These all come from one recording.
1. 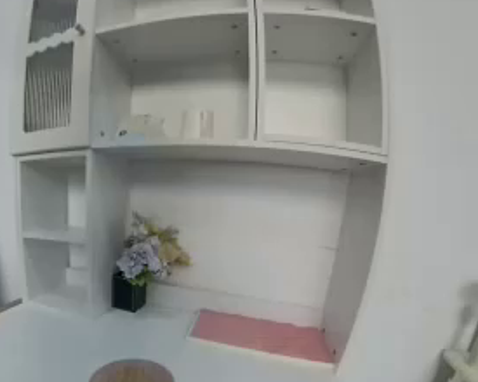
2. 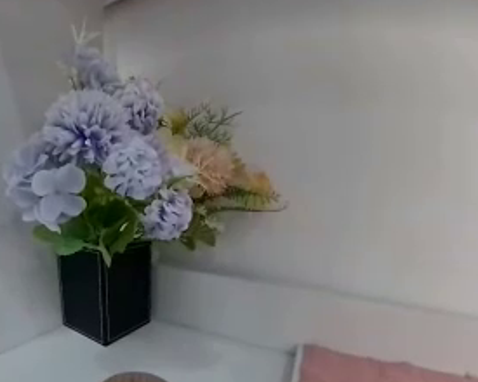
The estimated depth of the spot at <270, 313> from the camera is twenty-nine centimetres.
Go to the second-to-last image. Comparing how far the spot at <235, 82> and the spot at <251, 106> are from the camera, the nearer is the spot at <251, 106>.
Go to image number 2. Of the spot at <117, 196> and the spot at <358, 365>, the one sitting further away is the spot at <358, 365>.
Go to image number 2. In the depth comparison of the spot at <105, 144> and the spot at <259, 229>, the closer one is the spot at <105, 144>.
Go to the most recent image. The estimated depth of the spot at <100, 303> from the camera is twenty-three centimetres.
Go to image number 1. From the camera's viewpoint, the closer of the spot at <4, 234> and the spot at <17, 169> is the spot at <17, 169>.
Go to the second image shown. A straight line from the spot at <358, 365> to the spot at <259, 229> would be eighteen centimetres long.
